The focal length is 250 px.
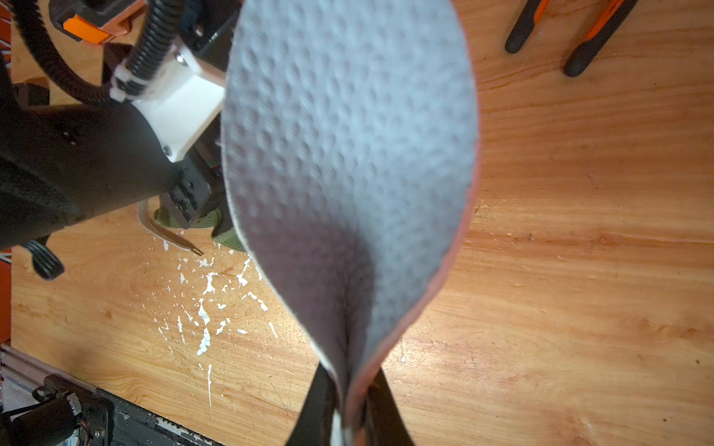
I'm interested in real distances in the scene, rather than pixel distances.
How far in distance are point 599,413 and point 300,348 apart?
10.00 inches

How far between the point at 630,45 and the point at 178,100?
30.1 centimetres

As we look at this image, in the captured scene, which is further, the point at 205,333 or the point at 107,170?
the point at 205,333

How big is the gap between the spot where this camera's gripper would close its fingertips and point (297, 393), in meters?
0.230

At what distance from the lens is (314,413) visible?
2.58 inches

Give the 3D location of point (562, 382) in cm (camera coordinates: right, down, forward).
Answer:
(16.3, 11.8, 19.1)

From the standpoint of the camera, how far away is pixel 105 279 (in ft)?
1.332

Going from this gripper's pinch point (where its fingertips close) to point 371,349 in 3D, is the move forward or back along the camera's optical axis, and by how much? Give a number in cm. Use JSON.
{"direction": "back", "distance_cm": 2.1}

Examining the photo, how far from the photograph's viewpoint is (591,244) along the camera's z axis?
18.5cm

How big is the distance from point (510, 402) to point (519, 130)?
8.11 inches

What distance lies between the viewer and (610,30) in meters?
0.171

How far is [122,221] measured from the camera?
1.279 ft

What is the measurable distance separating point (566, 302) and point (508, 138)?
0.126 m

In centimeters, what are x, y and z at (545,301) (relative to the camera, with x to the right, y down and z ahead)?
(15.3, 6.2, 19.5)

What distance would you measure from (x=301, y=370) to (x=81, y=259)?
449mm

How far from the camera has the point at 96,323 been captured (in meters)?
0.415

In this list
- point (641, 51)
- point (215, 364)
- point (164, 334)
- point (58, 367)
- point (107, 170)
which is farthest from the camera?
point (58, 367)

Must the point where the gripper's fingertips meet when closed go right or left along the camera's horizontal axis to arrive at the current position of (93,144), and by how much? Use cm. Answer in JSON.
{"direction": "left", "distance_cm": 13.8}

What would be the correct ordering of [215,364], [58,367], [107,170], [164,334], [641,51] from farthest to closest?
[58,367] → [164,334] → [215,364] → [641,51] → [107,170]

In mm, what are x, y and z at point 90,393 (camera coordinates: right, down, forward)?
(-434, 276, 419)

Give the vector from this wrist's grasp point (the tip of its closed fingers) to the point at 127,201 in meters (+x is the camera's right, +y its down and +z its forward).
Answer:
(-0.133, -0.059, 0.054)

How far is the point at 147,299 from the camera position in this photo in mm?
368

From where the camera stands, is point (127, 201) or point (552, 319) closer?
point (127, 201)

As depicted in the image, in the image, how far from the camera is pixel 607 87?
181mm

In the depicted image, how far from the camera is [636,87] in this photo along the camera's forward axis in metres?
0.176

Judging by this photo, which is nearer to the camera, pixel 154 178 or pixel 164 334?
pixel 154 178

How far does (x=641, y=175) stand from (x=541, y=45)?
0.376 ft
